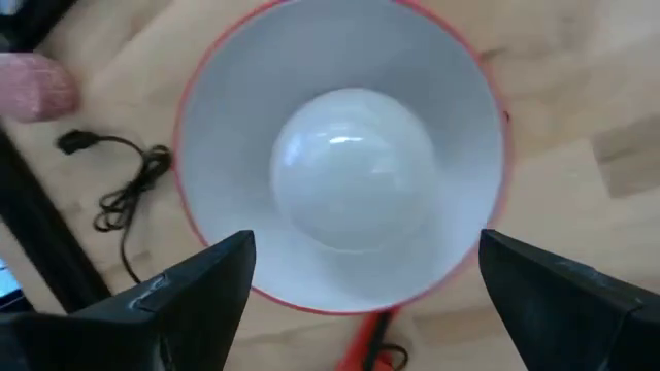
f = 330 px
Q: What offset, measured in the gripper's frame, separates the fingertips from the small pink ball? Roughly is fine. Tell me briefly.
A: Go 29 centimeters left, 4 centimeters up and 22 centimeters forward.
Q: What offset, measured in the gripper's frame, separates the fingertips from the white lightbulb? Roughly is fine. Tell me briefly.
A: Go 1 centimeter left, 2 centimeters up and 1 centimeter forward.
